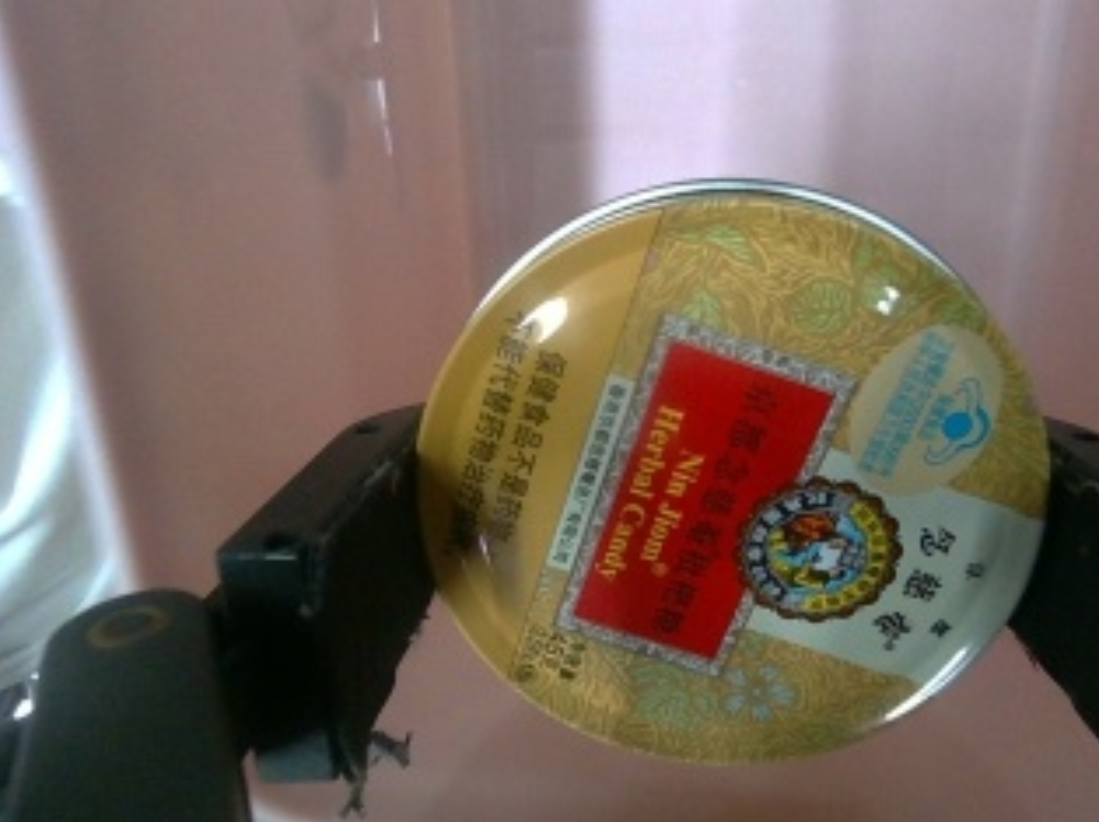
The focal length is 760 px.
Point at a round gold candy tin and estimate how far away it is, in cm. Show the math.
Position in the image: (736, 456)
Opposite edges: (473, 644), (983, 304)
Apparent span = sqrt((983 - 473)**2 + (644 - 304)**2) = 613 px
Real span ~ 6.6 cm
Depth = focal length * real span / apparent span = 760 * 6.6 / 613 = 8.2 cm
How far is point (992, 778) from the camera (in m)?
0.243
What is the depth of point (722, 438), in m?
0.079
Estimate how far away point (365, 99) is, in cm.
19.7
